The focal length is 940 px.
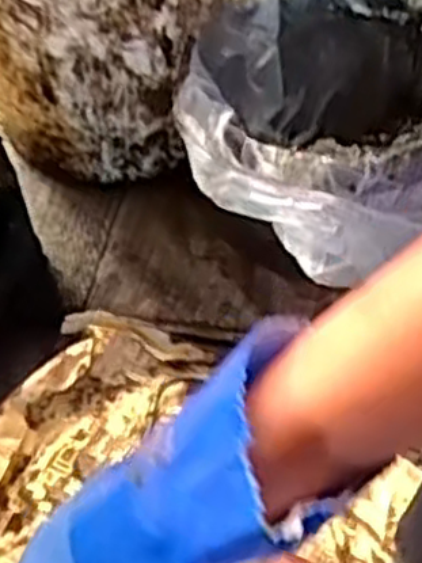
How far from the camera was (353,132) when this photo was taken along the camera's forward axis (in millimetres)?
1014

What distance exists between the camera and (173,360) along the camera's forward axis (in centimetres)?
88.4

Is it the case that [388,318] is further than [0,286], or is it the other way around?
[0,286]

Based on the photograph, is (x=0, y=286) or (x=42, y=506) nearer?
(x=42, y=506)

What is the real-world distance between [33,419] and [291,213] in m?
0.295

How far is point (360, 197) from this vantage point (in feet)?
2.616

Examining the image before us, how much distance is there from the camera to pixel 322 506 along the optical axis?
0.338m

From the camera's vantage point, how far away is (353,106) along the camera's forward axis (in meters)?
0.979

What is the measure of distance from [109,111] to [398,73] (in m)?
0.297

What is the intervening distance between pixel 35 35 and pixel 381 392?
637mm

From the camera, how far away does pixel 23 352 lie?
3.025 ft

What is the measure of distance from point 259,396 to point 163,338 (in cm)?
53.3

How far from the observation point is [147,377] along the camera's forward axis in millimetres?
881

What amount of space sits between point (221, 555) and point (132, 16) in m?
0.628

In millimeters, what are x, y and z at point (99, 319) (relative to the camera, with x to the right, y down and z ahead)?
(-102, 35, 870)

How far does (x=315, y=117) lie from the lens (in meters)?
1.002

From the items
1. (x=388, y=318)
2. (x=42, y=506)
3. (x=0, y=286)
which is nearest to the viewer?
(x=388, y=318)

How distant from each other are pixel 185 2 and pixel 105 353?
33.5 cm

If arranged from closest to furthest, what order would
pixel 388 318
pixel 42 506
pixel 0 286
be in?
pixel 388 318, pixel 42 506, pixel 0 286

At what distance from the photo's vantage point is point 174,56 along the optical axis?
0.905 meters

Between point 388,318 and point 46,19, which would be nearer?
point 388,318

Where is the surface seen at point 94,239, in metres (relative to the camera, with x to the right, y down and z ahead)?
(-0.120, -0.044, 0.976)

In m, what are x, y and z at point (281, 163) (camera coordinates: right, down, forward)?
(0.060, -0.101, 0.796)
